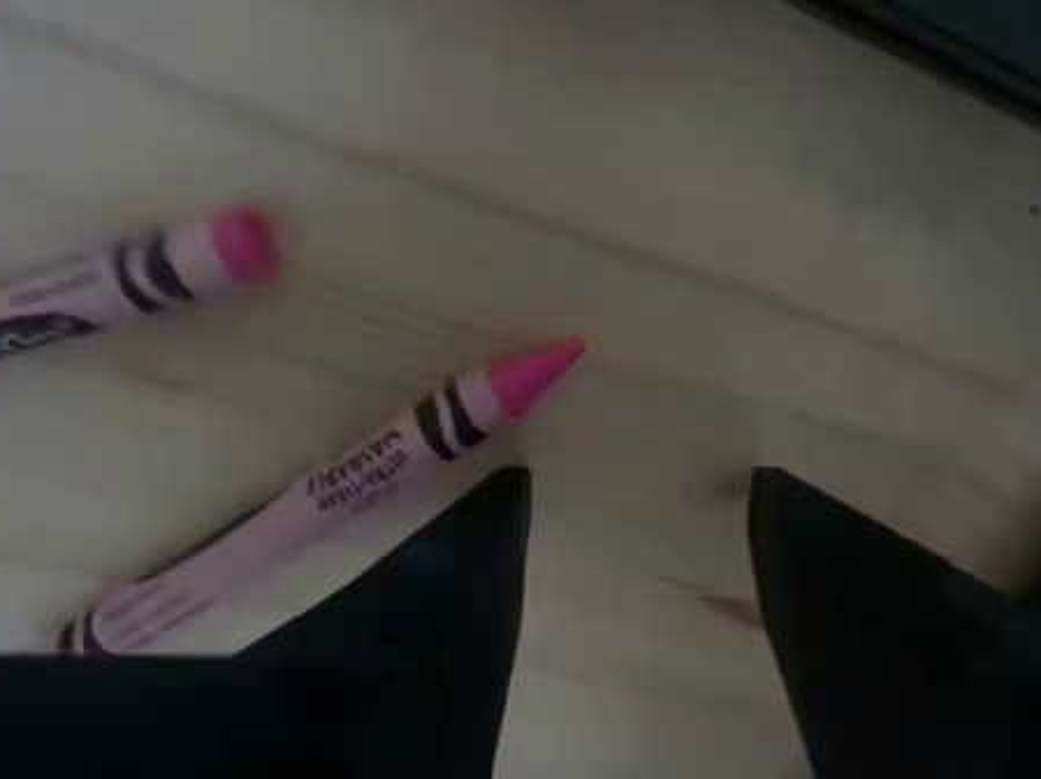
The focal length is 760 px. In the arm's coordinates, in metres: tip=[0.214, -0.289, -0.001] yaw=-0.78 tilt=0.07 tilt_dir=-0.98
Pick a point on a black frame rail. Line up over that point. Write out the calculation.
Black frame rail: at (1030, 17)
Where the gripper would land: (644, 491)
Error right in the image ≈ 0.042 m
Error up in the image ≈ 0.063 m
Image right, in the arm's axes = (cos(yaw), sin(yaw)) = (cos(-0.78), sin(-0.78)) = (0.711, -0.703)
Image up, in the arm's axes = (-sin(yaw), cos(yaw)) = (0.703, 0.711)
Move = error right × image right + error up × image up = 0.042 × (0.711, -0.703) + 0.063 × (0.703, 0.711) = (0.074, 0.015) m
New position = tip + move = (0.214, -0.289) + (0.074, 0.015) = (0.288, -0.274) m
Distance to move = √(0.074² + 0.015²) = 0.076 m
Lined up already (within 0.02 m)? 0.076 ≥ 0.02, so no
